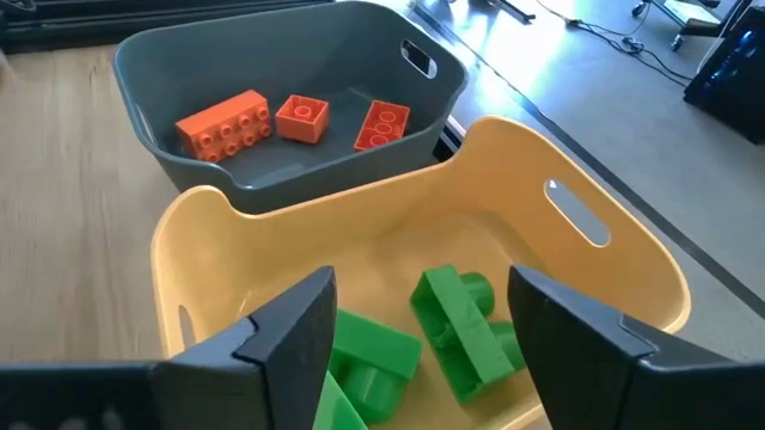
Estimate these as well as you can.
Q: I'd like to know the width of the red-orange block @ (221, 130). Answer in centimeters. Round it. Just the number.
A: 3
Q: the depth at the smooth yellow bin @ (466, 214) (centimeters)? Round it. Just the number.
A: 27
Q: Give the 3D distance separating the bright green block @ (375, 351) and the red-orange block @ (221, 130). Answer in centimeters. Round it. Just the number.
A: 19
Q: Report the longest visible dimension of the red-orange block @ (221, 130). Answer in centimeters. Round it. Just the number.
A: 6
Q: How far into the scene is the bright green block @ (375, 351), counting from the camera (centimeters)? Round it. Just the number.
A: 18
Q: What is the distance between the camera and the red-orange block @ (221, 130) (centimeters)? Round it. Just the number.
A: 27
